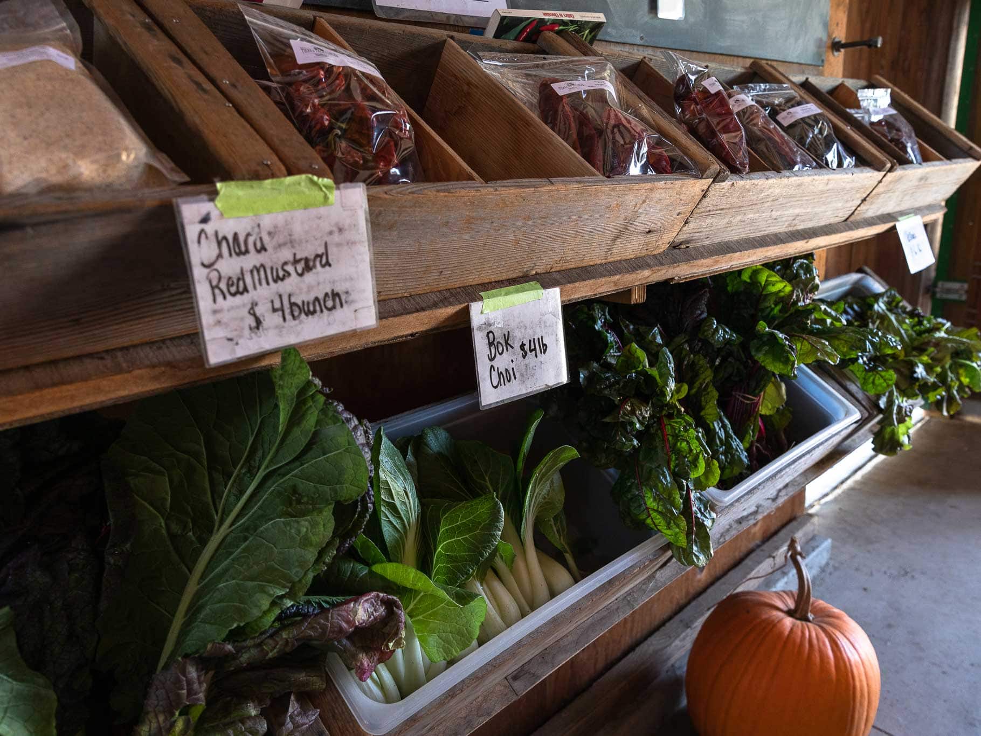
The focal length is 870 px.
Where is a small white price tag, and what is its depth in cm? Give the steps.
Position in the image: (278, 273)
Edge pixels: (192, 287), (371, 259)
Size in pixels = sqrt((371 - 192)**2 + (287 - 259)**2) = 181 px
Physical size ~ 13.1 cm
Distance = focal length * physical size / size in pixels = 870 * 13.1 / 181 = 63.0 cm
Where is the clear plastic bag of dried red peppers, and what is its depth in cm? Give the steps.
Position in the image: (588, 112)
Edge pixels: (472, 53), (697, 174)
Size in pixels = sqrt((697 - 472)**2 + (174 - 53)**2) = 255 px
Physical size ~ 29.1 cm
Distance = focal length * physical size / size in pixels = 870 * 29.1 / 255 = 99.3 cm
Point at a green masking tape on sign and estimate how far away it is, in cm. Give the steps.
Position in the image: (274, 195)
Edge pixels: (215, 200), (332, 190)
Size in pixels = sqrt((332 - 215)**2 + (200 - 190)**2) = 117 px
Physical size ~ 8.4 cm
Distance = focal length * physical size / size in pixels = 870 * 8.4 / 117 = 62.5 cm
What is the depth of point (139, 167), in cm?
63.6
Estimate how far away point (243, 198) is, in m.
0.607
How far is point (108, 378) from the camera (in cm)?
62.6
